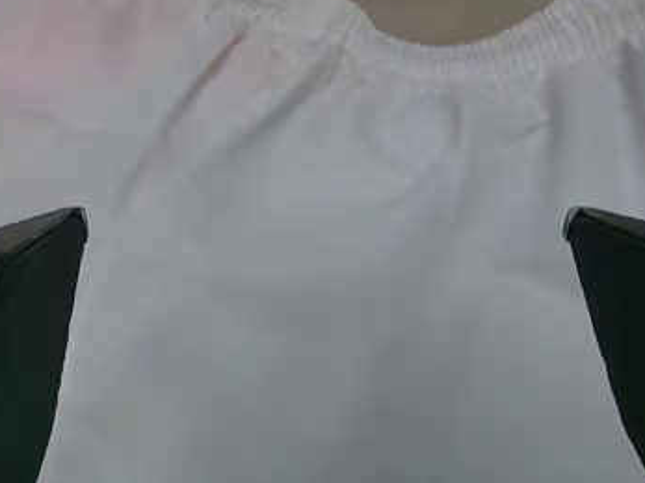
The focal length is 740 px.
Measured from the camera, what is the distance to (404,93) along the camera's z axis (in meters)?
0.248

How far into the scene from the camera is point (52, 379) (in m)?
0.089

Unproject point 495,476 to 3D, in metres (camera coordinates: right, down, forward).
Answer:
(0.042, 0.058, 0.187)

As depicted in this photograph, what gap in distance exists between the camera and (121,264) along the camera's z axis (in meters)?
0.204

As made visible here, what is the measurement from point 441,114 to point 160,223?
0.100 m

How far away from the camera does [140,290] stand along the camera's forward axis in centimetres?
20.0

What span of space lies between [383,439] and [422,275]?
0.049 meters

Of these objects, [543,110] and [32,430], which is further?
[543,110]

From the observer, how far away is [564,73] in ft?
0.829

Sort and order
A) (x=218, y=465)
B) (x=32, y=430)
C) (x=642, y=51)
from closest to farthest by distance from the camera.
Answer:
(x=32, y=430) < (x=218, y=465) < (x=642, y=51)

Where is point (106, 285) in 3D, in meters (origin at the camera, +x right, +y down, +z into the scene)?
(-0.060, 0.012, 0.200)

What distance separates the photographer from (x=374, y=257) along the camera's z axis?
0.215 m

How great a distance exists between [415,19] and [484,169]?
92 mm

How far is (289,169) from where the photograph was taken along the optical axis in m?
0.226

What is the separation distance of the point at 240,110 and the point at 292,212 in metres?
0.043

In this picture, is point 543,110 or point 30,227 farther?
point 543,110

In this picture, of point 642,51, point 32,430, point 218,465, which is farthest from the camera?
point 642,51

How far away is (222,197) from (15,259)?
14.2cm

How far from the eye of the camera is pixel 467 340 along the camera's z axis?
0.207m

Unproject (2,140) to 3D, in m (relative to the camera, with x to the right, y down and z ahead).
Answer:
(-0.106, -0.033, 0.232)

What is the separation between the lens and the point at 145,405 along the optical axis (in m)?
0.185

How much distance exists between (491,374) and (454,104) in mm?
93

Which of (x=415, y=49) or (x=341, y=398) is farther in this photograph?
(x=415, y=49)
